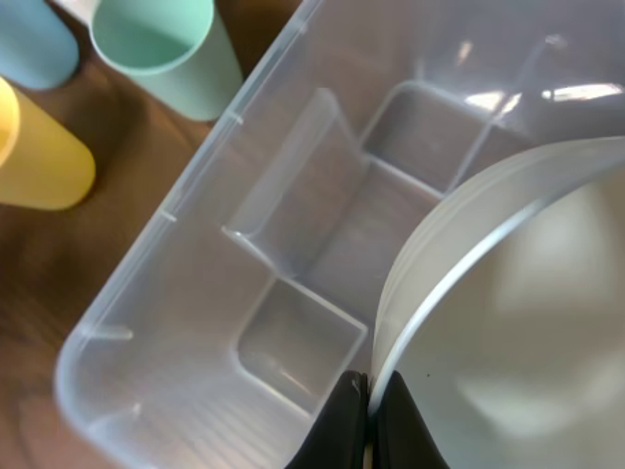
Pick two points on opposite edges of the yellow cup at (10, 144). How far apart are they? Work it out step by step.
True size ≈ 6.8 cm
Endpoints: (2, 201), (18, 93)
Size in pixels = √((18 − 2)² + (201 − 93)²) = 109 px
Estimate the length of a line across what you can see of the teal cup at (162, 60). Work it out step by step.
True size ≈ 8.1 cm
Endpoints: (104, 60), (236, 60)
Size in pixels = 236 − 104 = 132 px
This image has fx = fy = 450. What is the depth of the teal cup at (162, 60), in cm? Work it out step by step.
Depth = focal length × true size / size in pixels = 450 × 8.1 / 132 = 27.6 cm
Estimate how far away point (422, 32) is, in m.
0.322
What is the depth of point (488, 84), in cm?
32.3
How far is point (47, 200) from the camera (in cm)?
31.0
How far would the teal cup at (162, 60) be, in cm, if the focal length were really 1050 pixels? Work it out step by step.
Depth = focal length × true size / size in pixels = 1050 × 8.1 / 132 = 64.4 cm
